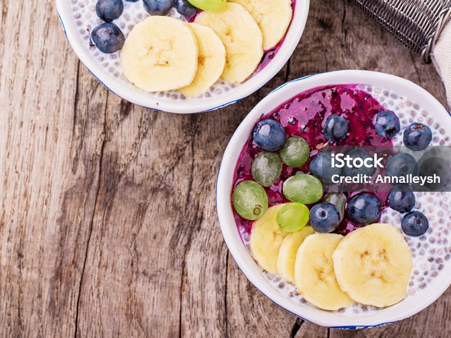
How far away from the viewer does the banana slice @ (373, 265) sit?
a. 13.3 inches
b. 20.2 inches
a.
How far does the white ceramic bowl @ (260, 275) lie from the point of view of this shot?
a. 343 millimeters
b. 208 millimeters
a.
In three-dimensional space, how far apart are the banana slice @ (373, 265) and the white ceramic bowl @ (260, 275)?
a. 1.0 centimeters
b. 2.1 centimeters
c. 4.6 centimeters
c.
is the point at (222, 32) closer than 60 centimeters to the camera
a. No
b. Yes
b.
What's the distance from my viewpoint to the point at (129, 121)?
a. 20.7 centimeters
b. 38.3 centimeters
b.
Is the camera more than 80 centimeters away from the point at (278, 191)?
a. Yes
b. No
b.
